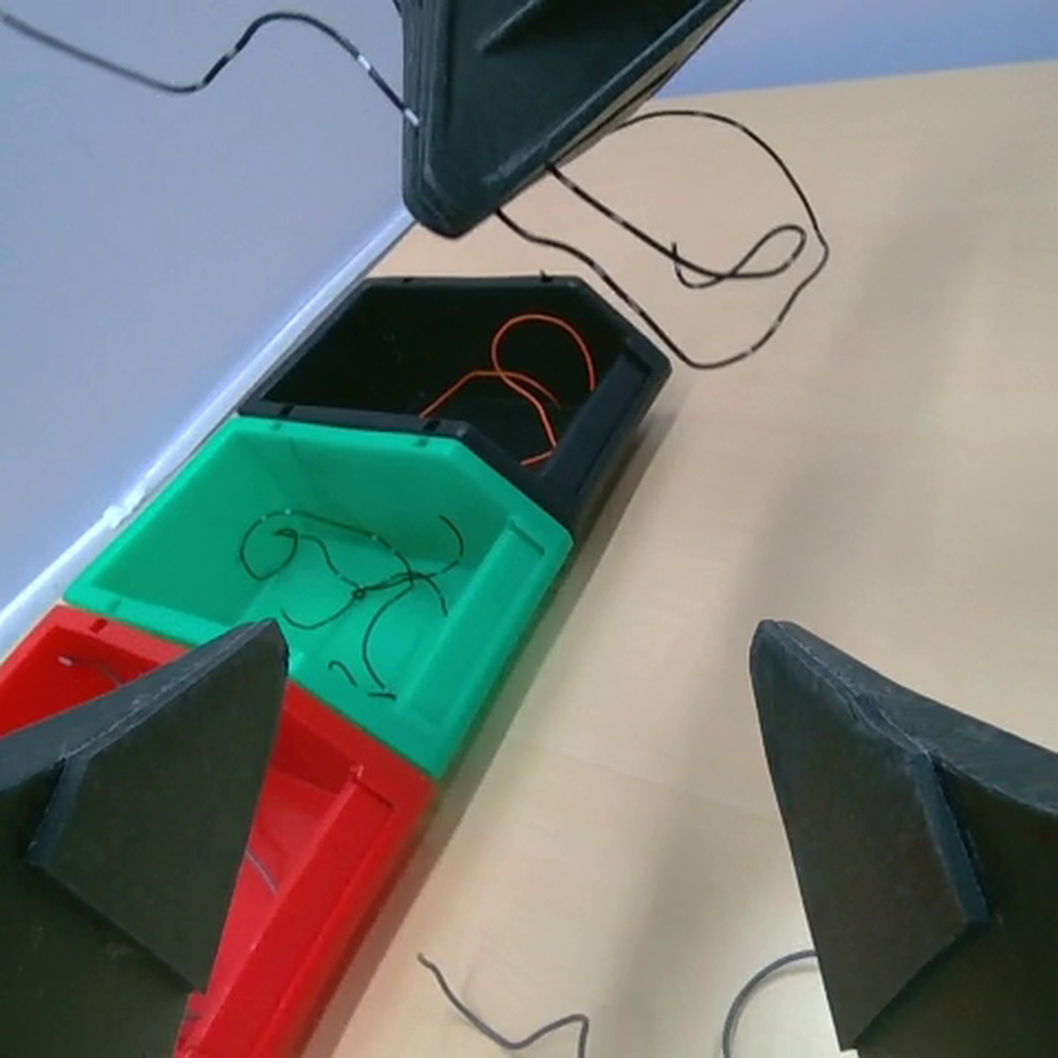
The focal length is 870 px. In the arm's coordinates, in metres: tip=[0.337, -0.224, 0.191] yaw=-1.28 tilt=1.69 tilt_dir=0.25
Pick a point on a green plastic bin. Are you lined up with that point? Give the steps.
Green plastic bin: at (404, 567)
Spot straight below the gripper: (708, 985)
Gap right in the image ≈ -0.120 m
Gap up in the image ≈ 0.205 m
Image right, in the arm's axes = (cos(yaw), sin(yaw)) = (cos(-1.28), sin(-1.28)) = (0.287, -0.958)
Image up, in the arm's axes = (-sin(yaw), cos(yaw)) = (0.958, 0.287)
Move = gap right × image right + gap up × image up = -0.120 × (0.287, -0.958) + 0.205 × (0.958, 0.287) = (0.162, 0.174) m
Goal = tip + move = (0.337, -0.224) + (0.162, 0.174) = (0.499, -0.050) m
Distance to move = √(0.162² + 0.174²) = 0.238 m
Lined up (within 0.02 m)? 0.238 ≥ 0.02, so no
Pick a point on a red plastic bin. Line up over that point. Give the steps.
Red plastic bin: at (340, 814)
Spot straight below the gripper: (708, 985)
Gap right in the image ≈ -0.110 m
Gap up in the image ≈ 0.053 m
Image right, in the arm's axes = (cos(yaw), sin(yaw)) = (cos(-1.28), sin(-1.28)) = (0.287, -0.958)
Image up, in the arm's axes = (-sin(yaw), cos(yaw)) = (0.958, 0.287)
Move = gap right × image right + gap up × image up = -0.110 × (0.287, -0.958) + 0.053 × (0.958, 0.287) = (0.019, 0.121) m
Goal = tip + move = (0.337, -0.224) + (0.019, 0.121) = (0.356, -0.103) m
Distance to move = √(0.019² + 0.121²) = 0.122 m
Lined up before the move (within 0.02 m)? 0.122 ≥ 0.02, so no
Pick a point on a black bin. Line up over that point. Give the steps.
Black bin: at (400, 362)
Spot straight below the gripper: (708, 985)
Gap right in the image ≈ -0.128 m
Gap up in the image ≈ 0.351 m
Image right, in the arm's axes = (cos(yaw), sin(yaw)) = (cos(-1.28), sin(-1.28)) = (0.287, -0.958)
Image up, in the arm's axes = (-sin(yaw), cos(yaw)) = (0.958, 0.287)
Move = gap right × image right + gap up × image up = -0.128 × (0.287, -0.958) + 0.351 × (0.958, 0.287) = (0.300, 0.223) m
Goal = tip + move = (0.337, -0.224) + (0.300, 0.223) = (0.637, -0.001) m
Distance to move = √(0.300² + 0.223²) = 0.374 m
Lined up before the move (within 0.02 m)? 0.374 ≥ 0.02, so no
